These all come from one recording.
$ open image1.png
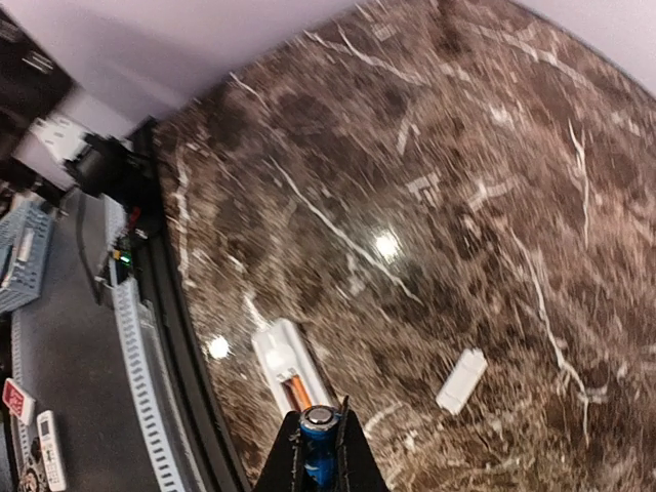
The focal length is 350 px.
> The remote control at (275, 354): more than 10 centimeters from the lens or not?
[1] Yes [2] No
[1] Yes
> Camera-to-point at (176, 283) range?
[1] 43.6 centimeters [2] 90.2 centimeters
[1] 43.6 centimeters
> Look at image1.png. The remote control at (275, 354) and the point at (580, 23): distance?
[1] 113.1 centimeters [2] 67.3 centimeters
[2] 67.3 centimeters
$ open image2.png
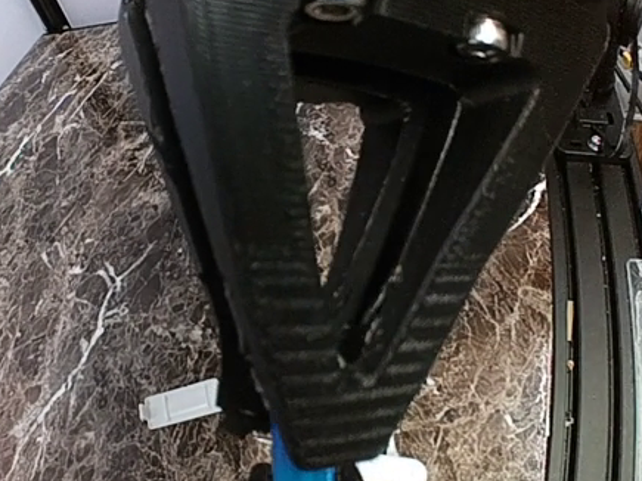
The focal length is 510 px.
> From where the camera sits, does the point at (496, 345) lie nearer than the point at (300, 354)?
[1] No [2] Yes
[1] No
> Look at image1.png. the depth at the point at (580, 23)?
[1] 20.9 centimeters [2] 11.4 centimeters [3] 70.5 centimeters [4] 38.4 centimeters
[4] 38.4 centimeters
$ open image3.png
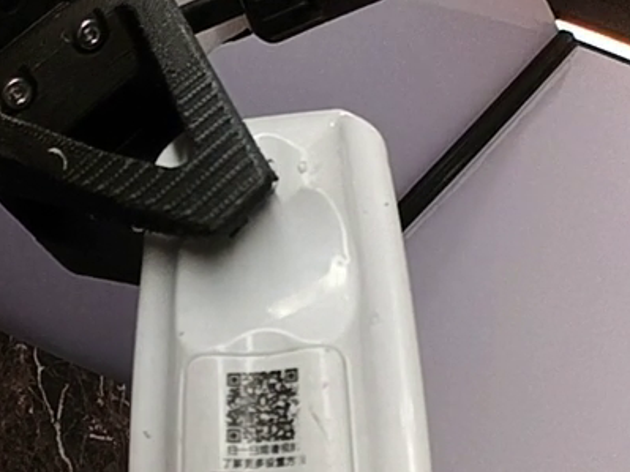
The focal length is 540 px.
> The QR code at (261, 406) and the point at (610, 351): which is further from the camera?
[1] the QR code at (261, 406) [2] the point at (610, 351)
[2] the point at (610, 351)
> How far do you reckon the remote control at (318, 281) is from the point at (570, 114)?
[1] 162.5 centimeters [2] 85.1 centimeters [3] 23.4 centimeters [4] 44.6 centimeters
[2] 85.1 centimeters
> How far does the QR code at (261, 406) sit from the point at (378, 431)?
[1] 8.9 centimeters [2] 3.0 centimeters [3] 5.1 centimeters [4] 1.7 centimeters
[4] 1.7 centimeters
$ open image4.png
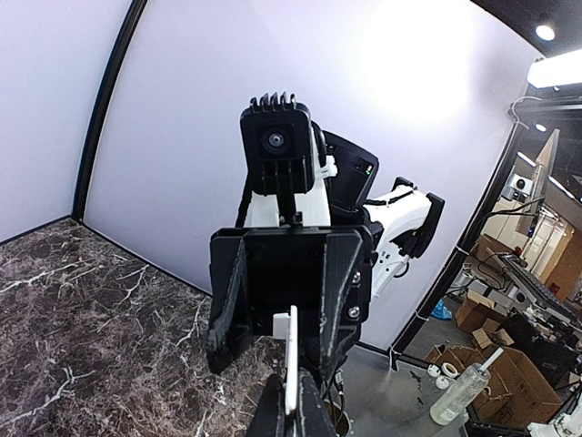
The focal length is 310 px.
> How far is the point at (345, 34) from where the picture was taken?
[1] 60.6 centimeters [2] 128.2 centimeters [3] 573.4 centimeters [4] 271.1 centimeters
[1] 60.6 centimeters
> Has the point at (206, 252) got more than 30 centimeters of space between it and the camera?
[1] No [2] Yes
[2] Yes
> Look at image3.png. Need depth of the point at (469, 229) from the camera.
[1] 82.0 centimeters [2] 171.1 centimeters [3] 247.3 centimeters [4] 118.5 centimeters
[1] 82.0 centimeters
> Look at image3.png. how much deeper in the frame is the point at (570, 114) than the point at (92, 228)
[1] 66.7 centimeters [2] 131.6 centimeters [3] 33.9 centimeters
[1] 66.7 centimeters
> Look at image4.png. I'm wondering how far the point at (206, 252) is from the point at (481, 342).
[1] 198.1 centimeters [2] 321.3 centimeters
[2] 321.3 centimeters
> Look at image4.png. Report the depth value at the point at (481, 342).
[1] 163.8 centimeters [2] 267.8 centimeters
[2] 267.8 centimeters
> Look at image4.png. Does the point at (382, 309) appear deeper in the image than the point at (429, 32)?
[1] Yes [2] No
[1] Yes
